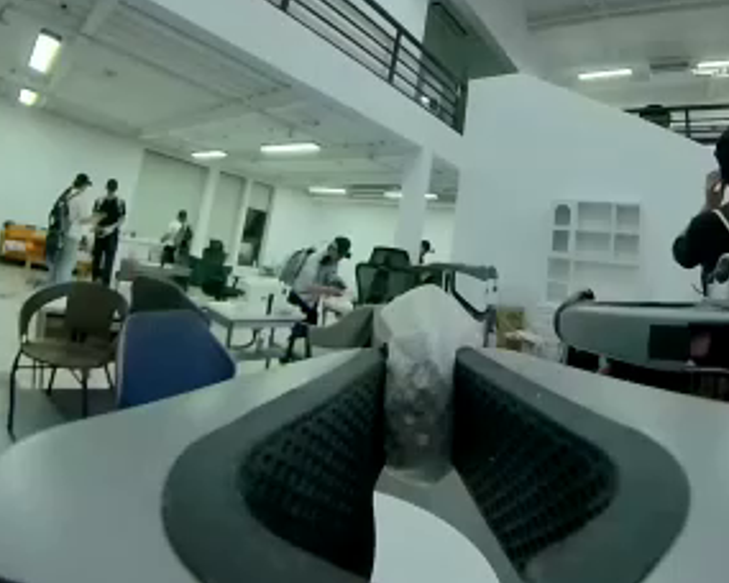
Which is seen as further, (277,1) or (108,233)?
(108,233)

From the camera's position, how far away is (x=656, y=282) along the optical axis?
465.7 cm

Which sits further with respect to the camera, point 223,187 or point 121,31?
point 223,187

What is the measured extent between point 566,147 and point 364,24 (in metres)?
3.725

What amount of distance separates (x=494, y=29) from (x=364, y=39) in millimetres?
3966

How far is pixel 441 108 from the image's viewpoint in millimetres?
6419

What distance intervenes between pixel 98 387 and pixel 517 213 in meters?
5.753

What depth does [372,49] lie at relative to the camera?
490.5 cm

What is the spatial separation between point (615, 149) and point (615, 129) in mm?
337

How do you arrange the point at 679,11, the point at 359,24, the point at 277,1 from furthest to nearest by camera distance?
1. the point at 679,11
2. the point at 359,24
3. the point at 277,1

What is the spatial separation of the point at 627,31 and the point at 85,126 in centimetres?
1339.4

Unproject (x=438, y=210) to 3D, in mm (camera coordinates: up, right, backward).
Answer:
(1977, 1858, -9477)

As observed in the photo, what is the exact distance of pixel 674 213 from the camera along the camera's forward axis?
442.6 cm

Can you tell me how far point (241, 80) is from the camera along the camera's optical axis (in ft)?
15.687

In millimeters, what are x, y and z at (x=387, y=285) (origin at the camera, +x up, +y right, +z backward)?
(67, 257, -4466)

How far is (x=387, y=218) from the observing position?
10007mm

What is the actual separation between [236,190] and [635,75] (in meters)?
11.371

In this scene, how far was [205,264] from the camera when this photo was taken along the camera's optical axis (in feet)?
26.563

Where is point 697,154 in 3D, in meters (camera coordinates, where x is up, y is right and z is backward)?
(1.634, 4.817, -4.144)

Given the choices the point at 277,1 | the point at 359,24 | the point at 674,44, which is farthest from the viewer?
the point at 674,44

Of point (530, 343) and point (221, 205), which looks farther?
point (221, 205)

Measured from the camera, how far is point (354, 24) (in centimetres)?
439.2

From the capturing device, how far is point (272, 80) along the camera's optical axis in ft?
15.277
